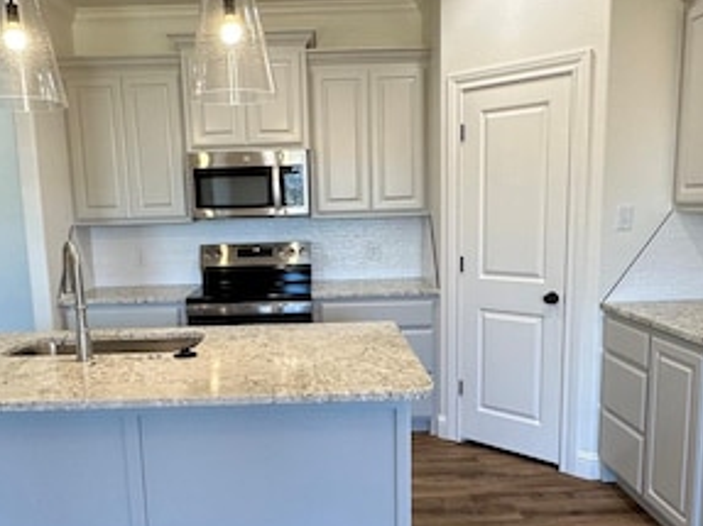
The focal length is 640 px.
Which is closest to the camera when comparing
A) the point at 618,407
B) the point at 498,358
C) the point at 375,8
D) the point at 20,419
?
the point at 20,419

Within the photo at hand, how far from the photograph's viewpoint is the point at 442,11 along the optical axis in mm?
3672

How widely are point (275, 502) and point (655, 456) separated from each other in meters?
1.63

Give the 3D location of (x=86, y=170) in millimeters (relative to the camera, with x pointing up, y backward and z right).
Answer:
(591, -4122, -1726)

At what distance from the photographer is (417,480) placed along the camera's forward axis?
3232mm

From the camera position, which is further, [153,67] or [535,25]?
[153,67]

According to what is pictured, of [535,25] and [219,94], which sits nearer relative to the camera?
[219,94]

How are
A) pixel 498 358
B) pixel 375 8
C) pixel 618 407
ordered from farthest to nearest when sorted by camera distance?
1. pixel 375 8
2. pixel 498 358
3. pixel 618 407

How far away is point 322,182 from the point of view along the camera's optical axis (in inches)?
164

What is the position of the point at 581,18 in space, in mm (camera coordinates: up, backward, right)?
(1127, -3111, 1064)

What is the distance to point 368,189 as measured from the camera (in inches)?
164

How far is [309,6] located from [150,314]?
7.54 feet

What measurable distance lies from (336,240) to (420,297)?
852mm

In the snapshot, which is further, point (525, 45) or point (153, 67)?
point (153, 67)

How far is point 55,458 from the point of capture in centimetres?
201

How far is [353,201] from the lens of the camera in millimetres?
4184

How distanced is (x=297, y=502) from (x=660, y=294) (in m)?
2.07

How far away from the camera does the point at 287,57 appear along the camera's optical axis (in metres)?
4.07

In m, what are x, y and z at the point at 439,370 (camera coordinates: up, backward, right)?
(-0.67, -3.87, 0.53)

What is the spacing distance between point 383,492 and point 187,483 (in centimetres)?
65

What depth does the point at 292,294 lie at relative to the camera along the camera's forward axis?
407 cm

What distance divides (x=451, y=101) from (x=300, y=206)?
1138 mm

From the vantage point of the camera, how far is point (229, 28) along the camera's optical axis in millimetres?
2049
